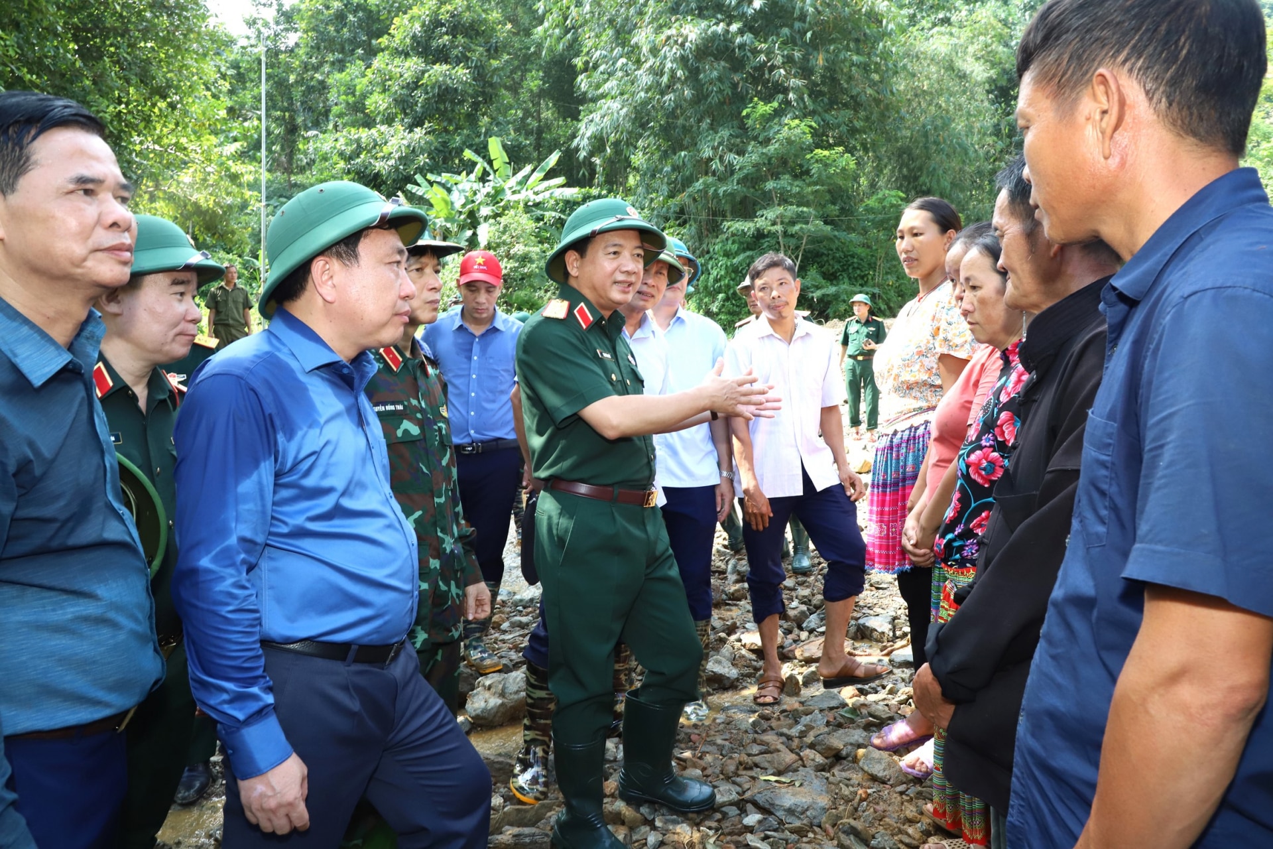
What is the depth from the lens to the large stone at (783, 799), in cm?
349.6
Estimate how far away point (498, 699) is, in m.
4.586
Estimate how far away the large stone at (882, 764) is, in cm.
374.4
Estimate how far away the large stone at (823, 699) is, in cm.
448.8
